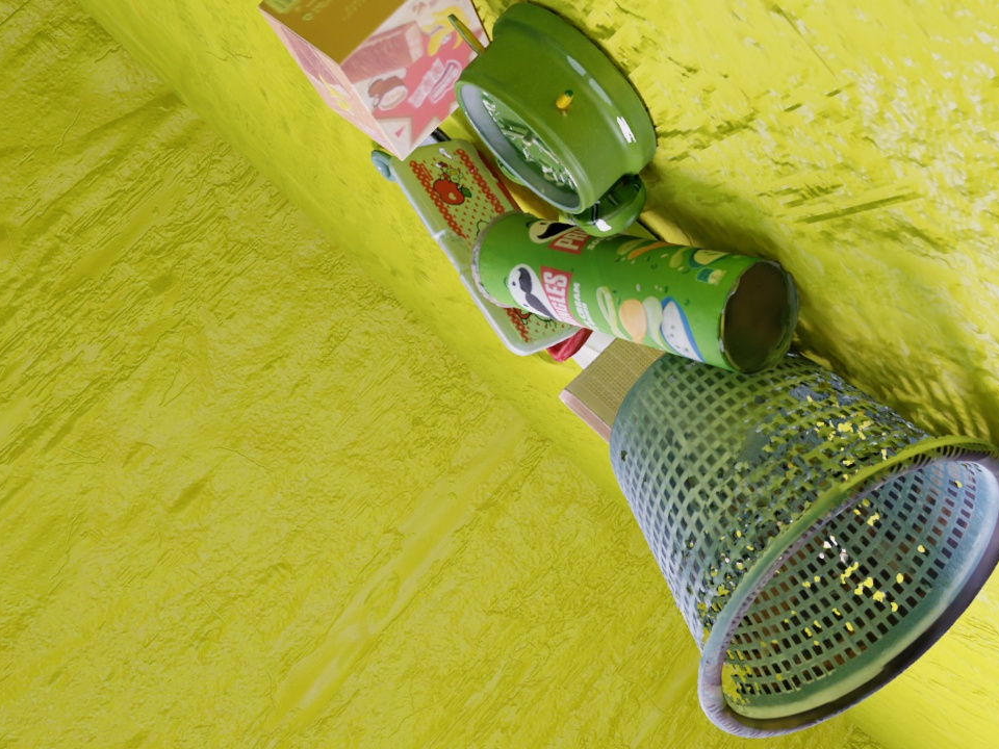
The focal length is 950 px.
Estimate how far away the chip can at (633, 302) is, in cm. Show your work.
Opposite edges: (472, 250), (795, 325)
Actual size parallel to the image plane ≈ 21.7 cm
Apparent size = √((795 − 472)² + (325 − 250)²) = 332 px
Distance = focal length × actual size ÷ apparent size = 950 × 21.7 ÷ 332 = 62.1 cm
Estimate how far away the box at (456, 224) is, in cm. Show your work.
Opposite edges: (420, 146), (573, 355)
Actual size parallel to the image plane ≈ 21.7 cm
Apparent size = √((573 − 420)² + (355 − 146)²) = 259 px
Distance = focal length × actual size ÷ apparent size = 950 × 21.7 ÷ 259 = 79.6 cm
